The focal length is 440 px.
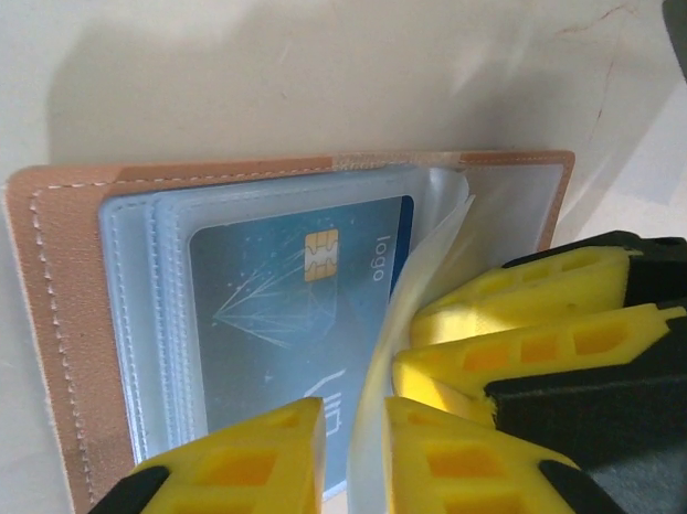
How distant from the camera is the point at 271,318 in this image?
0.10 meters

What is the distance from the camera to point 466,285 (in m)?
0.14

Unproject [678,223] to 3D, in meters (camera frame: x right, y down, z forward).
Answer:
(0.205, -0.021, 0.262)

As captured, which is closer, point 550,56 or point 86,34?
point 86,34

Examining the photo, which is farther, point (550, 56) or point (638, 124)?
point (638, 124)

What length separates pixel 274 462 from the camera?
0.07 meters

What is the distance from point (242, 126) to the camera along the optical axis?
0.281ft

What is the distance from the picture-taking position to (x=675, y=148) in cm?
21.6

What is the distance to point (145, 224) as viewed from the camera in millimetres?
73

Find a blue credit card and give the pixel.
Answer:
(281,325)

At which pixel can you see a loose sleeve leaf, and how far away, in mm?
(418,270), 122 mm

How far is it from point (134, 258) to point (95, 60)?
1.27 inches

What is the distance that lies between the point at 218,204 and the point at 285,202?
14 mm

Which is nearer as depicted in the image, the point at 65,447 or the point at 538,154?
the point at 65,447

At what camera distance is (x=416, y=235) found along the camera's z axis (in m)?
0.11

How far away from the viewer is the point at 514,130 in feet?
0.45

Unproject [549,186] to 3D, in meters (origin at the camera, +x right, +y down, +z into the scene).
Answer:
(0.075, -0.026, 0.157)

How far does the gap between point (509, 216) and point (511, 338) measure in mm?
62

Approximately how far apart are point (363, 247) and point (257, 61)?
46 mm
